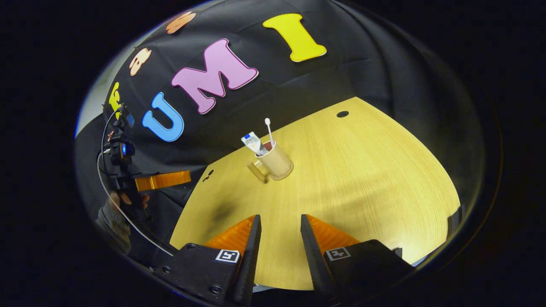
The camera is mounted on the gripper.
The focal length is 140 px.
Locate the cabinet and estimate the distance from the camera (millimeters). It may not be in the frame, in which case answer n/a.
n/a
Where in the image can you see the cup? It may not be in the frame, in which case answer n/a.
(278,162)
